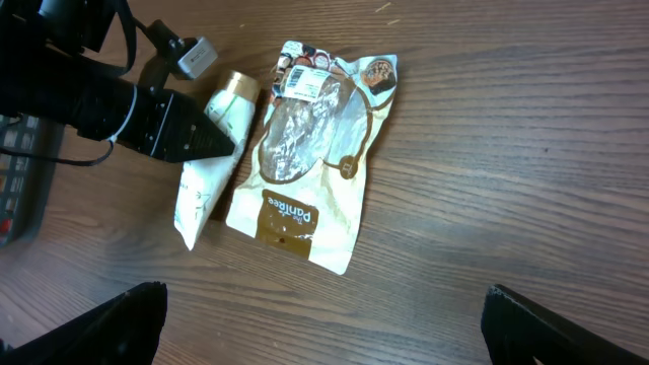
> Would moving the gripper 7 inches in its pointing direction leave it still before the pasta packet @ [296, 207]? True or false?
True
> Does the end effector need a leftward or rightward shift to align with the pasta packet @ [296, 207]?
Left
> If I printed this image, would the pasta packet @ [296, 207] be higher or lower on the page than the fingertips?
Higher
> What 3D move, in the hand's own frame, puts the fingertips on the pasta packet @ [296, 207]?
1.1 inches to the left; 4.0 inches down; 9.4 inches forward
